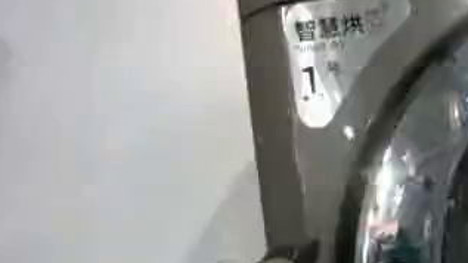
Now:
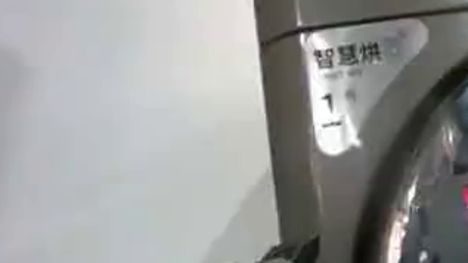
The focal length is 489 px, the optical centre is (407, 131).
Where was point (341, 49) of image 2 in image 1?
[323, 21]
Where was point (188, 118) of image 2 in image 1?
[172, 104]
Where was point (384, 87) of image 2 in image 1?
[366, 60]
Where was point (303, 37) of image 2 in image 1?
[284, 9]
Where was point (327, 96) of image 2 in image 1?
[308, 69]
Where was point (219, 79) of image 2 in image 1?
[203, 64]
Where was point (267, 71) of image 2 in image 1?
[248, 45]
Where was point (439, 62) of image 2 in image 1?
[424, 35]
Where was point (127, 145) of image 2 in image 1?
[110, 132]
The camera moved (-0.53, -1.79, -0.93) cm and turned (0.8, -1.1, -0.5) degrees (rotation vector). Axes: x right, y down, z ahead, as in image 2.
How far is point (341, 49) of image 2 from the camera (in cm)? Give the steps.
Same point in image 1: (323, 21)
Lens distortion: small
Without the rotation = (323, 21) rotated by (-0.8, 1.1, 0.5) degrees = (334, 28)
Parallax in y = 28 − 49 = -21 px
Pixels from centre = 28 − 131 = -103 px
Depth = (focal length × move down − pixels from centre × move ahead) ÷ parallax = (489 × (-1.79) − (-103) × (-0.93)) ÷ (-21) = (-875.31 − 95.79) ÷ (-21) = -971.1 ÷ (-21) = 46.2 cm
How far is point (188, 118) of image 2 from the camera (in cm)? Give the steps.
Same point in image 1: (172, 104)
Lens distortion: small
Without the rotation = (172, 104) rotated by (-0.8, 1.1, 0.5) degrees = (184, 109)
Parallax in y = 109 − 118 = -9 px, too small to triangulate
Depth ≈ 102.4 cm
